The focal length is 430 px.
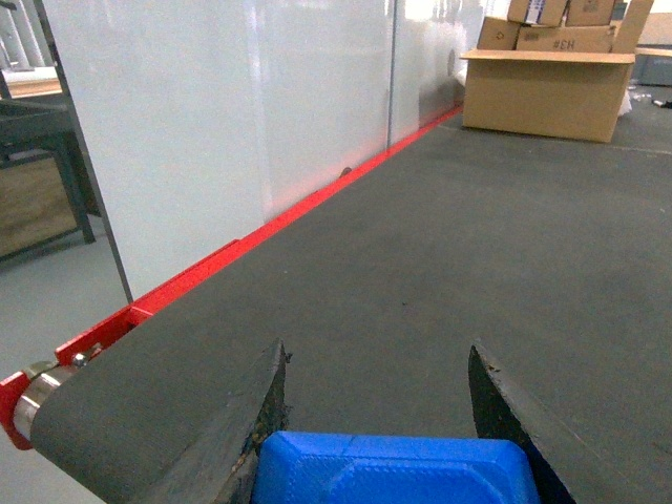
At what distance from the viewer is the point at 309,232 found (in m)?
0.730

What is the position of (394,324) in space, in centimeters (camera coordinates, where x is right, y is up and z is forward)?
(5.9, -7.8, 50.2)

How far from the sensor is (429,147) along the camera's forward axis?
3.928 ft

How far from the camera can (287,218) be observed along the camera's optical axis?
78.5 centimetres

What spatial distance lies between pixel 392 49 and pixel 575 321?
88.3cm

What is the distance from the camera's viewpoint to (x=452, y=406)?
15.40 inches

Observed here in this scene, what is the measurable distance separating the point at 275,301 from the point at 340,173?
0.534 meters

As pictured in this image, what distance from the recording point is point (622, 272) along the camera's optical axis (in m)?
0.604

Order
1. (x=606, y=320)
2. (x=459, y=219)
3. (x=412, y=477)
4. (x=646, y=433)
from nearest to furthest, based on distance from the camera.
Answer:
(x=412, y=477)
(x=646, y=433)
(x=606, y=320)
(x=459, y=219)

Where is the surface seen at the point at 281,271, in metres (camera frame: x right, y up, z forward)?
(-0.091, -0.017, 0.614)

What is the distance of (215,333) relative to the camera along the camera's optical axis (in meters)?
0.493

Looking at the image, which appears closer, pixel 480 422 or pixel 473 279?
pixel 480 422

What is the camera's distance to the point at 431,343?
47.1cm

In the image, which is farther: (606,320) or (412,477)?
(606,320)

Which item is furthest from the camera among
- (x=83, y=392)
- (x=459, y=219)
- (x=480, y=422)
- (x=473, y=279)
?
(x=459, y=219)

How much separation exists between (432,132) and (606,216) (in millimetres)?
690

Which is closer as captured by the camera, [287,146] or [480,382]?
[480,382]

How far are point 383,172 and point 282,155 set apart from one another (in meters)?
0.294

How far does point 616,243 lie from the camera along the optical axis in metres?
0.685

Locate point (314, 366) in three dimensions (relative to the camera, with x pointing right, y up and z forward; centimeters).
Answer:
(-3.2, -11.2, 44.1)

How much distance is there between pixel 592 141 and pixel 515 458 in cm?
143.1

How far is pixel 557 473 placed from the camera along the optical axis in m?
0.061

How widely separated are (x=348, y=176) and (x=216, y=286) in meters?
0.500
